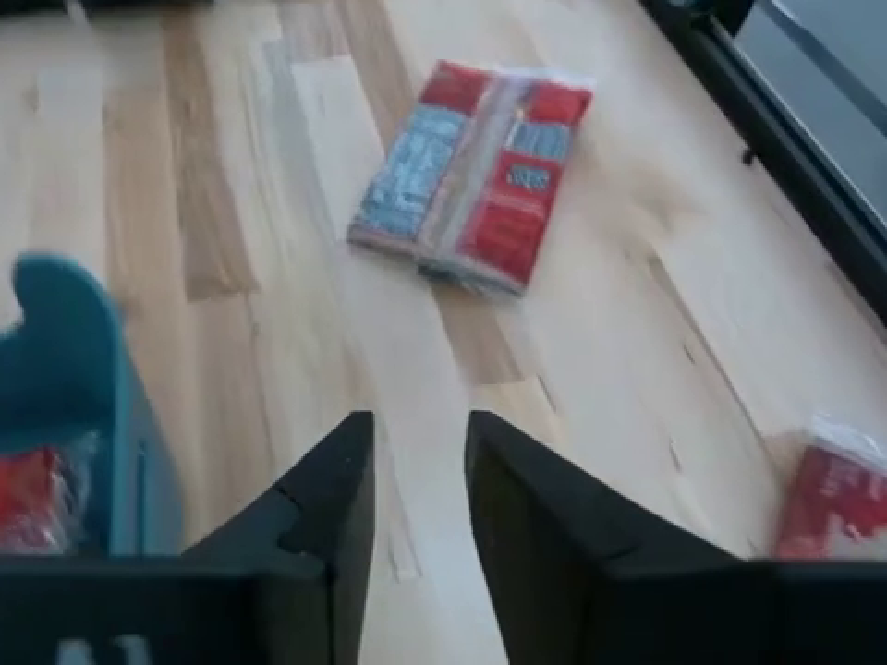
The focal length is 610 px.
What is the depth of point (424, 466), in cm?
28.1
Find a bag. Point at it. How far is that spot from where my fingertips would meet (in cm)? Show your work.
Where the fingertips would meet: pixel (423, 440), depth ≈ 10.9 cm
Bag: pixel (472, 167), depth ≈ 36.3 cm
Ahead = object depth - fingertip depth = 36.3 - 10.9 = 25.4 cm
Right of the fingertips ≈ 5.4 cm
Down from the fingertips ≈ -12.1 cm
Distance = √(ahead² + right² + down²) = √(25.4² + 5.4² + (-12.1)²) = 28.6 cm
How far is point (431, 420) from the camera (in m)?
0.292
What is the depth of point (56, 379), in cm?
24.2
